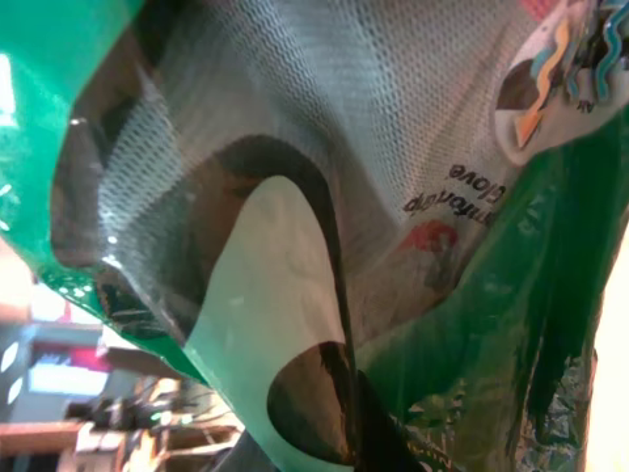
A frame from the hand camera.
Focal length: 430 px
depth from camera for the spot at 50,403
Depth: 206.5 centimeters.
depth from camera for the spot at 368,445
Depth: 6.2 centimeters.
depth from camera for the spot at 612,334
Depth: 22.2 centimeters.
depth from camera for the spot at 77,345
Depth: 207.4 centimeters.
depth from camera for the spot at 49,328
Depth: 208.5 centimeters.
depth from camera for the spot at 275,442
Depth: 6.1 centimeters.
